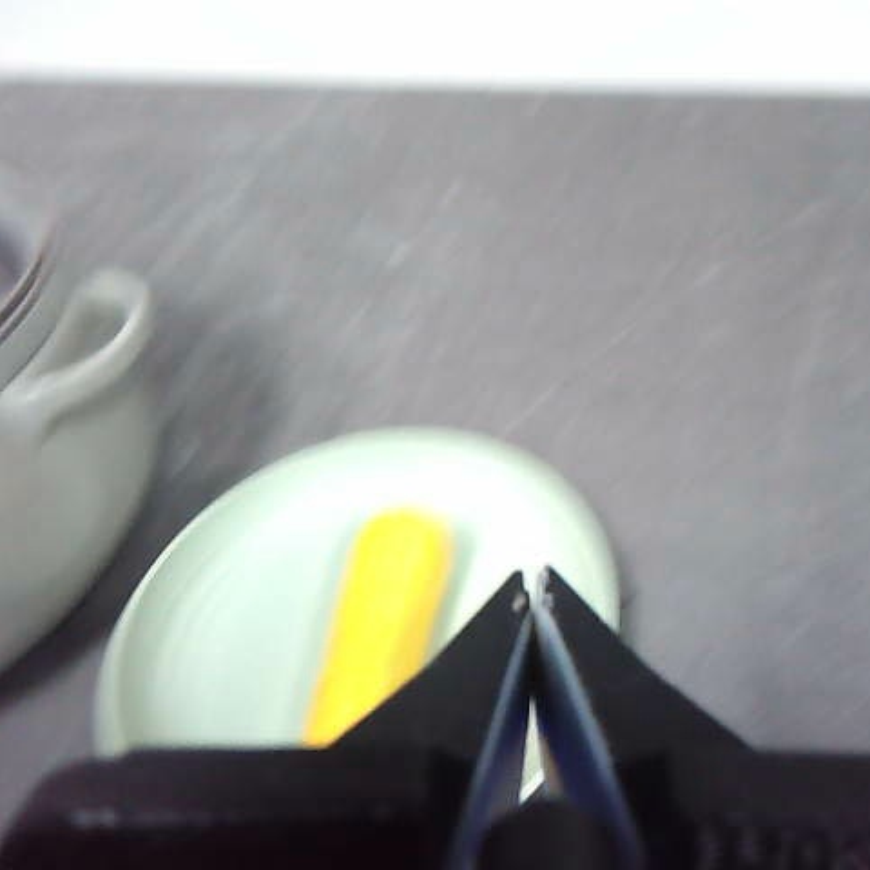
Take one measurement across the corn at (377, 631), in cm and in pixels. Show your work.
Physical size ≈ 3.8 cm
Edge pixels: (332, 619), (426, 645)
Apparent size = sqrt((426 - 332)^2 + (645 - 619)^2) = 98 px
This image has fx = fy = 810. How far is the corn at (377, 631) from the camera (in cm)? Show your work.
Depth = focal length * physical size / apparent size = 810 * 3.8 / 98 = 31.4 cm
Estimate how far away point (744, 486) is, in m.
0.404
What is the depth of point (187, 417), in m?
0.460
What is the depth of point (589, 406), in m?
0.451
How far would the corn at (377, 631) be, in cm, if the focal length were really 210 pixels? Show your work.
Depth = focal length * physical size / apparent size = 210 * 3.8 / 98 = 8.1 cm
